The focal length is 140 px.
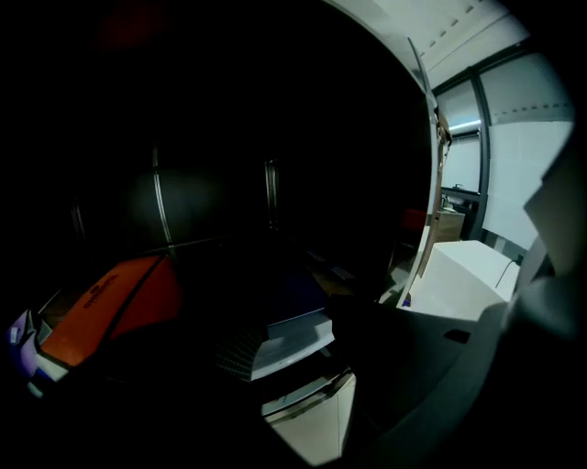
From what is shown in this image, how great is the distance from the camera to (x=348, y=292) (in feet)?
0.576

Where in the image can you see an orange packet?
(107,306)

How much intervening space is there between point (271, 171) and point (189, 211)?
0.950 ft

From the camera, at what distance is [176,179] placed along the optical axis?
313 millimetres

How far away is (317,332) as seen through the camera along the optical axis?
0.396 ft

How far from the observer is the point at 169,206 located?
32.0 centimetres

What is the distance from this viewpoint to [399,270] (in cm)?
12.8

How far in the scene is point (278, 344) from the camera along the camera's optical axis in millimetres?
110

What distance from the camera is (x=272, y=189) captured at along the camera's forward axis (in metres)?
0.457

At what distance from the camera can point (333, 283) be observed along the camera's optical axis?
198 mm

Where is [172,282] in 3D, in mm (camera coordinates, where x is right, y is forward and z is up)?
(-151, 133, -60)

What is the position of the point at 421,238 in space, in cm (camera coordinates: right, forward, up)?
(11.7, 10.2, -0.5)

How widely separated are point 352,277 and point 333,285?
0.115 feet
